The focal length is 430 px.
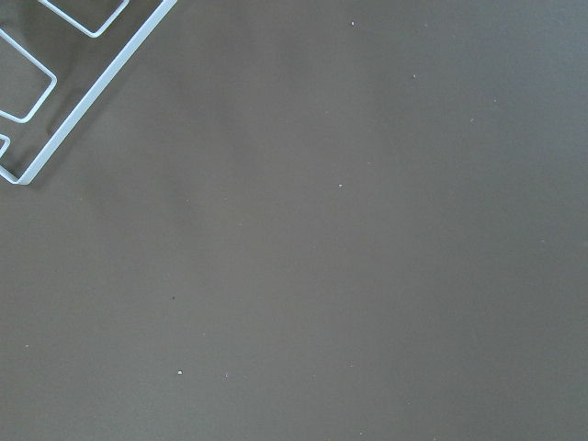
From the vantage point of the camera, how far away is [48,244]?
340 millimetres

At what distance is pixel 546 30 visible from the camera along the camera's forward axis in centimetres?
35.4

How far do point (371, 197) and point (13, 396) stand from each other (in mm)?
331

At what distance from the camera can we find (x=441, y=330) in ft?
1.165

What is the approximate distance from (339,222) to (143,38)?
0.705ft

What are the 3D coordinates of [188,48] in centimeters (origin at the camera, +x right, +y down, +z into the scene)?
(-8.5, -14.0, 34.2)

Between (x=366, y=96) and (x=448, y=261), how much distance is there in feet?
0.497

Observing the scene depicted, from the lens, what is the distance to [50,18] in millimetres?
336

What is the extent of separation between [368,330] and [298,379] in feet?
0.233

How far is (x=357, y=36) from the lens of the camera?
348 mm

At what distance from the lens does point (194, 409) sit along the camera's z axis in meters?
0.348

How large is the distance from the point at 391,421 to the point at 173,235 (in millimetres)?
236

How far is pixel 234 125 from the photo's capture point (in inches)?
13.57

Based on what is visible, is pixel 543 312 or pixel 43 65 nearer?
pixel 43 65

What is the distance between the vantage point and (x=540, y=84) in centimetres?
35.4

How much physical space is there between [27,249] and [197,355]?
6.28 inches

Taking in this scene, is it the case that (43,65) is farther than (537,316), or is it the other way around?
(537,316)

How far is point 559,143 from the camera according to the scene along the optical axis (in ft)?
1.168

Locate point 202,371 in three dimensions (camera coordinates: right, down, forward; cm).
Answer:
(-7.5, 12.1, 34.7)

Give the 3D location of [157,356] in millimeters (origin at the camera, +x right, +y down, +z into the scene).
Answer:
(-111, 108, 346)
